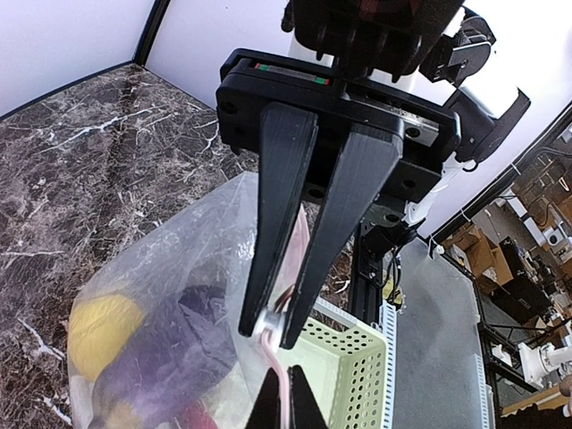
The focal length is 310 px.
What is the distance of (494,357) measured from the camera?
25.91 inches

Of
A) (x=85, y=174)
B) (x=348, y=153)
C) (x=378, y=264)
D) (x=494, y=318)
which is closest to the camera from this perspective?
(x=348, y=153)

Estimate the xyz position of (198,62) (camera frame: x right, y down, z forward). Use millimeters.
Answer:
(-207, -398, 710)

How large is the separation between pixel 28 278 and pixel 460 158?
0.586 meters

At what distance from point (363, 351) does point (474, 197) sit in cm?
59.1

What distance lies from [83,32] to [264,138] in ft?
2.130

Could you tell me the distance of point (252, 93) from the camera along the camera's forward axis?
0.339ft

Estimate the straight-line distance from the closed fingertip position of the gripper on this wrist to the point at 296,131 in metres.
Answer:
0.082

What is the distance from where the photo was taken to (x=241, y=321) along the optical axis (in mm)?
96

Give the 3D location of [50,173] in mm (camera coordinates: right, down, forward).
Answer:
(-344, -63, 371)

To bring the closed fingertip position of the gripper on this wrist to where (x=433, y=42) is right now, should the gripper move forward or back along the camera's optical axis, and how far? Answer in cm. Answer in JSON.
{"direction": "back", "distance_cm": 3.3}

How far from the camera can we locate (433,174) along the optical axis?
12.0cm

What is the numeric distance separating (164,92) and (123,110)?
0.481 ft

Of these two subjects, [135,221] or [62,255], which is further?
[135,221]

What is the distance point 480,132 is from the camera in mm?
346

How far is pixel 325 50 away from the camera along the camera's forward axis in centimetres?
7.6

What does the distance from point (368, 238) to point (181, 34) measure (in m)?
0.688

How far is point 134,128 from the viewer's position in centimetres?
53.1

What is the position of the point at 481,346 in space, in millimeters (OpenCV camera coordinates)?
(577, 371, 686)

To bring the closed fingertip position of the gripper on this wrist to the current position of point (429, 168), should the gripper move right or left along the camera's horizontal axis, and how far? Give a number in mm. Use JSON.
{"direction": "right", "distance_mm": 62}

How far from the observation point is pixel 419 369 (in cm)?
51.3

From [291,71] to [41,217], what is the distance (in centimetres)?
39.5

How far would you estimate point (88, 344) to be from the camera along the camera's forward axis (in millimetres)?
177

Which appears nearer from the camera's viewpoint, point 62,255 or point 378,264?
point 62,255

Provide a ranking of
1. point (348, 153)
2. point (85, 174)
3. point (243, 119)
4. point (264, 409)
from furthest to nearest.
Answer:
point (85, 174) → point (243, 119) → point (348, 153) → point (264, 409)

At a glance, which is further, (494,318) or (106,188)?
(494,318)

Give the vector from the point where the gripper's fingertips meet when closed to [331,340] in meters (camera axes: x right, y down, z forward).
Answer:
(0.075, 0.130, 0.329)
